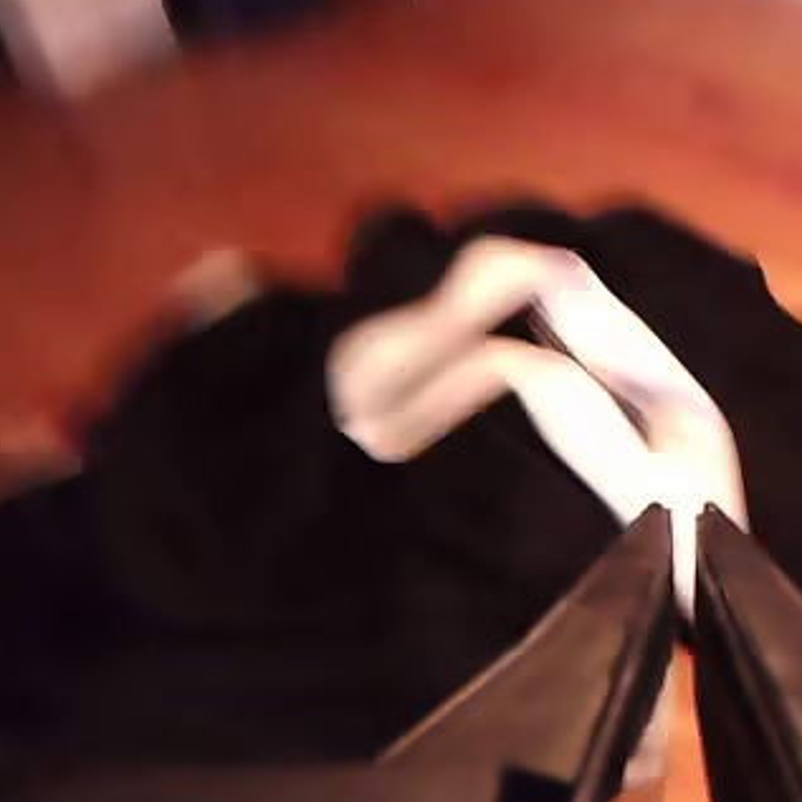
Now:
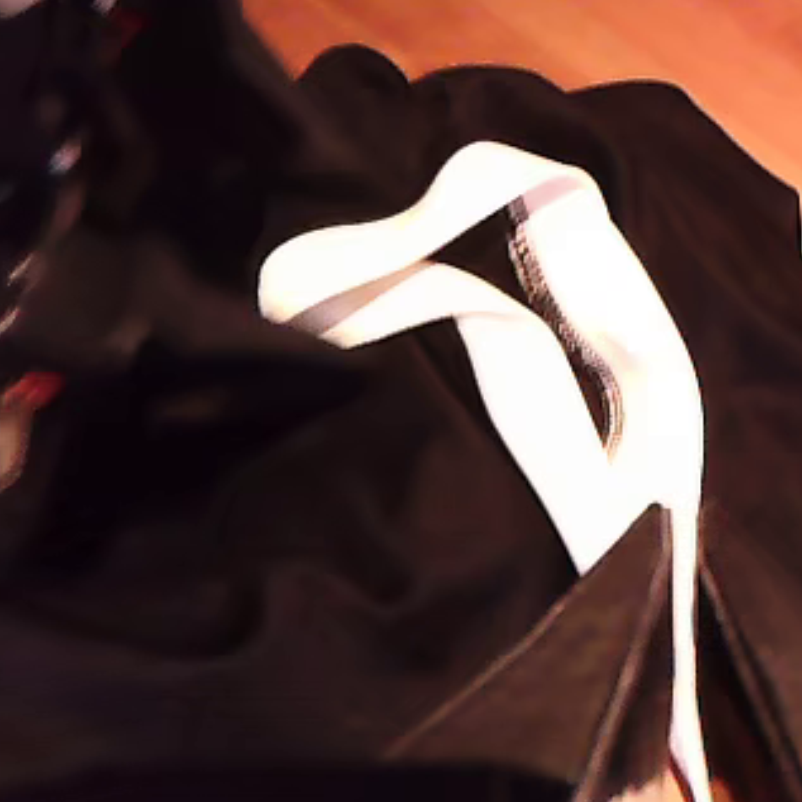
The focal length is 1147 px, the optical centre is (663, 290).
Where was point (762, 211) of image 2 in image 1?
[733, 280]
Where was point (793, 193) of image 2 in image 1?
[754, 264]
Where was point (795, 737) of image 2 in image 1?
on the gripper
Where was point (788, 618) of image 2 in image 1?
on the gripper
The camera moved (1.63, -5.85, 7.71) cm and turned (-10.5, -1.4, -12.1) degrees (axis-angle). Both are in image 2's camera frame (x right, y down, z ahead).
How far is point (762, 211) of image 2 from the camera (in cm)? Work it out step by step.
Match in image 1: (733, 280)
Lens distortion: small
With the camera's turn undone = (733, 280) rotated by (10.5, 1.4, 12.1) degrees = (786, 87)
Shift in y = 87 - 211 = -124 px
Pixels from centre = 87 - 290 = -203 px
Depth = (focal length * move down - pixels from centre * move ahead) / shift = (1147 * (-5.85) - (-203) * 7.71) / (-124) = (-6709.95 - (-1565.13)) / (-124) = -5144.82 / (-124) = 41.5 cm
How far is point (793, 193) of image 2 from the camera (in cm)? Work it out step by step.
Match in image 1: (754, 264)
Lens distortion: small
With the camera's turn undone = (754, 264) rotated by (10.5, 1.4, 12.1) degrees = (810, 75)
Shift in y = 75 - 193 = -118 px
Pixels from centre = 75 - 290 = -215 px
Depth = (focal length * move down - pixels from centre * move ahead) / shift = (1147 * (-5.85) - (-215) * 7.71) / (-118) = (-6709.95 - (-1657.65)) / (-118) = -5052.3 / (-118) = 42.8 cm
